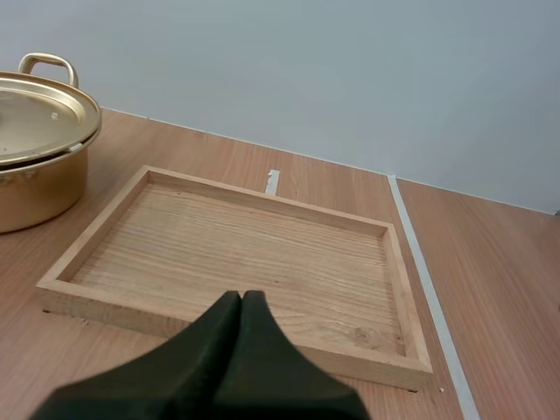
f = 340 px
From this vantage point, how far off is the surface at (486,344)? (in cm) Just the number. 28.0
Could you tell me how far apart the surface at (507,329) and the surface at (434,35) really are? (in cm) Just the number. 30.8
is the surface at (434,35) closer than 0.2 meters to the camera no
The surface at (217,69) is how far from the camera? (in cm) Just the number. 41.6
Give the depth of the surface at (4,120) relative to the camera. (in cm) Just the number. 25.5
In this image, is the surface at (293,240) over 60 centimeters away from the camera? no
